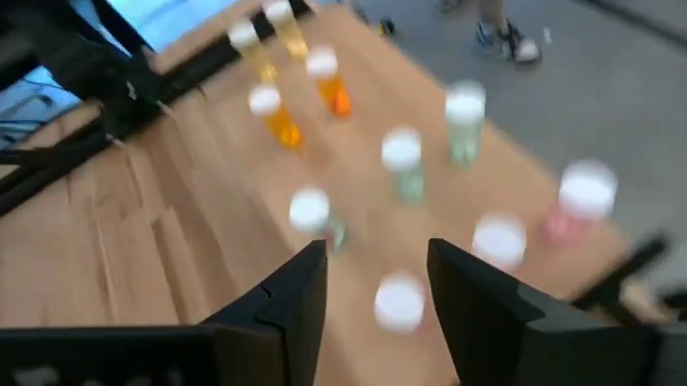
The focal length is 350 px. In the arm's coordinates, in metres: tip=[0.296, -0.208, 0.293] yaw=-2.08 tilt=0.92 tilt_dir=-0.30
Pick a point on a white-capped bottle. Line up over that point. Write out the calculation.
White-capped bottle: pixel (399, 300)
Spot straight below the gripper: (414, 310)
Error right in the picture ≈ -0.007 m
Error up in the picture ≈ 0.006 m
Picture right, in the arm's axes = (cos(yaw), sin(yaw)) = (cos(-2.08), sin(-2.08)) = (-0.487, -0.873)
Picture up, in the arm's axes = (-sin(yaw), cos(yaw)) = (0.873, -0.487)
Move = error right × picture right + error up × picture up = -0.007 × (-0.487, -0.873) + 0.006 × (0.873, -0.487) = (0.009, 0.003) m
New position = tip + move = (0.296, -0.208) + (0.009, 0.003) = (0.305, -0.205) m
Distance to move = √(0.009² + 0.003²) = 0.009 m
Lined up before moving (within 0.02 m)? 0.009 < 0.02, so yes
